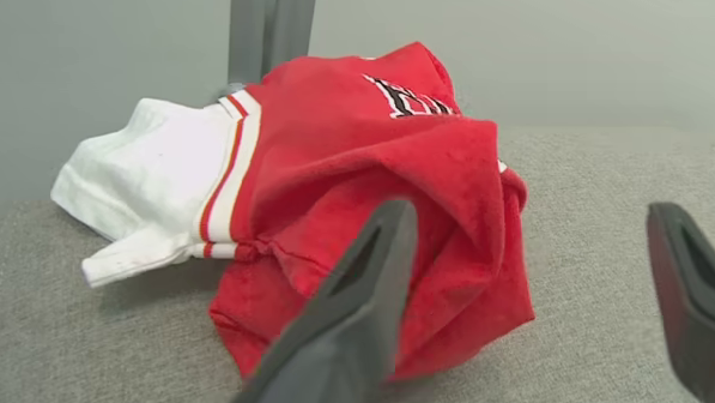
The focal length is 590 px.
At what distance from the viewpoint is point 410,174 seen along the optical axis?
6.99 inches

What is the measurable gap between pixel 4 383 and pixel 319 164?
0.172 metres

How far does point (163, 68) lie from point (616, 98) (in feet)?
2.023

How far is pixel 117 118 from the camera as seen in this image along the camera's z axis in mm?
664

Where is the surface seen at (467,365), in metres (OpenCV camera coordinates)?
(0.051, 0.076, 0.270)

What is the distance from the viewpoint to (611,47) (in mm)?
770

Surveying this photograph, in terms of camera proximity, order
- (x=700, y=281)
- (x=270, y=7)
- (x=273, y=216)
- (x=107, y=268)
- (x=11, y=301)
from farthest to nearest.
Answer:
(x=270, y=7), (x=11, y=301), (x=107, y=268), (x=273, y=216), (x=700, y=281)

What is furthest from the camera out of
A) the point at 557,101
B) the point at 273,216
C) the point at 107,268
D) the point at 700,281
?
the point at 557,101

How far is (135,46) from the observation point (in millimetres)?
619

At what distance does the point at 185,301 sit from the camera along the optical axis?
0.292 metres

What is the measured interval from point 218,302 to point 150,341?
3.6 centimetres

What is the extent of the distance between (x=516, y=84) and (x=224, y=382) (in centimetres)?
62.0

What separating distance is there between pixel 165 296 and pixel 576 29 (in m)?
0.634

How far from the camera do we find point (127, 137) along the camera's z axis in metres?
0.340

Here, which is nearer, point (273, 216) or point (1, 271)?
point (273, 216)

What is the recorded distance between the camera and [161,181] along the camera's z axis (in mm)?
302

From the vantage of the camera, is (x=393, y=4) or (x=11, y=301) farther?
(x=393, y=4)

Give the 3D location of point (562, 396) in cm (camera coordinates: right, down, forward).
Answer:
(9.3, 9.1, 26.1)

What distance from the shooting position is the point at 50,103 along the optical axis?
637mm

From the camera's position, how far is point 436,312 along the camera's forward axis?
19.5 centimetres

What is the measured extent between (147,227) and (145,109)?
8.4 cm

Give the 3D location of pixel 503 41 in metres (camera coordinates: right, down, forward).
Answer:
(0.182, -0.203, 0.717)

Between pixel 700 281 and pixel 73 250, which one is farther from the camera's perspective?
pixel 73 250
